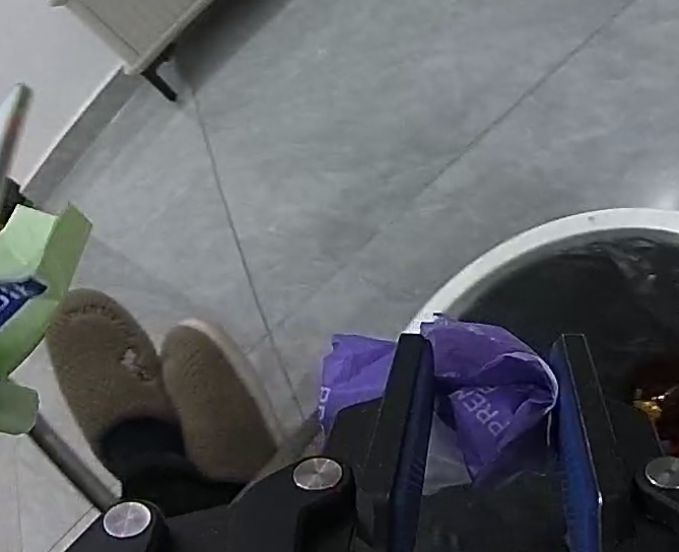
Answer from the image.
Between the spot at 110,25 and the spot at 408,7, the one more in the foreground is the spot at 408,7.
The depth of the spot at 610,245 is 11.4 inches.
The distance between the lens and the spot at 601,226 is 11.3 inches.
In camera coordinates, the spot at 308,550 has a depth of 2.9 inches.
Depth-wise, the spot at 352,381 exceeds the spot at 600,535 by 2.9 inches.
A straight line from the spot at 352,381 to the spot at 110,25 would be 55.4 inches long.
